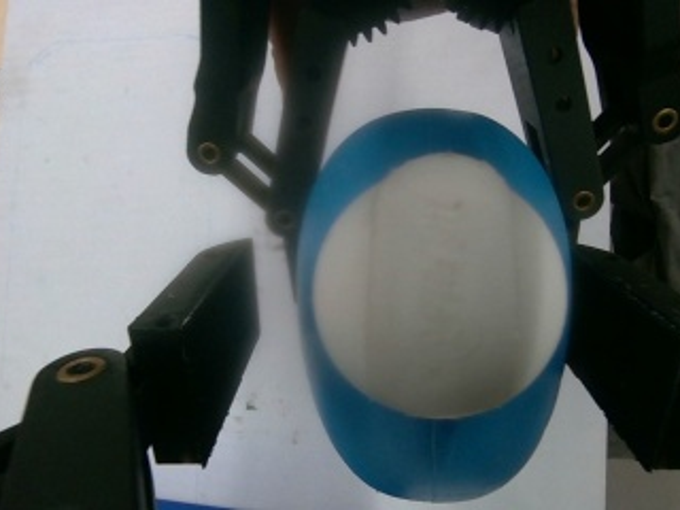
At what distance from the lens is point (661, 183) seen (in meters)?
0.430

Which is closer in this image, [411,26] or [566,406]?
[566,406]

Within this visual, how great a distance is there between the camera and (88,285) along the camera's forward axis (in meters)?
0.386

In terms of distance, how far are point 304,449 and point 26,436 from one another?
0.303 m

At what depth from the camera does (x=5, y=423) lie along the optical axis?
0.389 meters

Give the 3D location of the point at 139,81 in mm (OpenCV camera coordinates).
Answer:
(-168, -146, 393)

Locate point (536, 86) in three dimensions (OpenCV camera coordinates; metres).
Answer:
(0.033, -0.029, 0.077)

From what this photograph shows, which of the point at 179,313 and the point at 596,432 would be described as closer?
the point at 179,313

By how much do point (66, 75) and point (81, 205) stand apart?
0.381 ft

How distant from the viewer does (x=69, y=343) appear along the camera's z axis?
0.385 m

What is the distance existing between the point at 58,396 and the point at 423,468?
65 mm

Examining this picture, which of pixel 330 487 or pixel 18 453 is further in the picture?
pixel 330 487

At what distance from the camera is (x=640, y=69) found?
7.4cm

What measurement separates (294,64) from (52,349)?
0.401 metres

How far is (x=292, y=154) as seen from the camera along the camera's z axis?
8.6 centimetres

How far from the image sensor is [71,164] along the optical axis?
0.398 m

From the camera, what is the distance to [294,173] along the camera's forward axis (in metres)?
0.087

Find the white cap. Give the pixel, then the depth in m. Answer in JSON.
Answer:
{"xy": [438, 281], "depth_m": 0.052}
